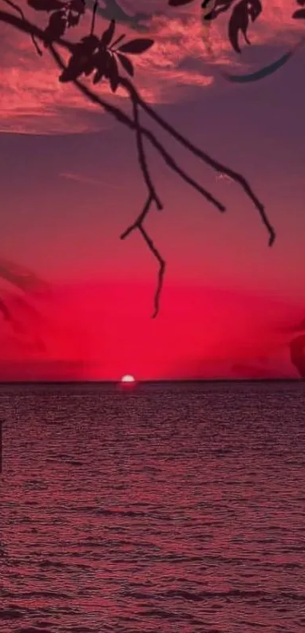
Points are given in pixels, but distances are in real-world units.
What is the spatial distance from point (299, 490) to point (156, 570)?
2329cm

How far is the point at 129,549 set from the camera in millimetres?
32469

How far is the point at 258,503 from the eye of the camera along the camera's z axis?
149ft

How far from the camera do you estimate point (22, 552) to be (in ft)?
105

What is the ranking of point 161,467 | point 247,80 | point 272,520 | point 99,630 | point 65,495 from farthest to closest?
point 161,467, point 65,495, point 272,520, point 99,630, point 247,80

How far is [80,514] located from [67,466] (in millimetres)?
26391

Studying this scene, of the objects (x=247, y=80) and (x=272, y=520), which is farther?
(x=272, y=520)

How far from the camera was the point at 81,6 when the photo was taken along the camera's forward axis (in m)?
2.88

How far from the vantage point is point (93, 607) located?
953 inches

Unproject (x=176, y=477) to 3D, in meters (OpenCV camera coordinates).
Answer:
(1.48, 9.76, 58.73)

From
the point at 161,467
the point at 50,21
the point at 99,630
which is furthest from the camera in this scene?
the point at 161,467

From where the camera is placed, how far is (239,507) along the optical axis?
143 feet

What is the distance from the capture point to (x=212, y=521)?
38821 mm

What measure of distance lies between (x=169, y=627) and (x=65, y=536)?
43.2 feet

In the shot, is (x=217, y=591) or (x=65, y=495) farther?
(x=65, y=495)

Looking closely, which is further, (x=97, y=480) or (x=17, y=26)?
(x=97, y=480)

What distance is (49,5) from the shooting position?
273cm

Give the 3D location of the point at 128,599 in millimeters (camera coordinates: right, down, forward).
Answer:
(-633, 7359, 25170)

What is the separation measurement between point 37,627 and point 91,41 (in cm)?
2137

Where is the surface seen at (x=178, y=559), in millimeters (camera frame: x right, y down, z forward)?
(823, 7716, 30721)

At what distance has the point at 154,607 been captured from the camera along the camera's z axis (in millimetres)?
24265

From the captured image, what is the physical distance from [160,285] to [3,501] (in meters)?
45.4

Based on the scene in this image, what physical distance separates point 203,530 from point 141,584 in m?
9.90
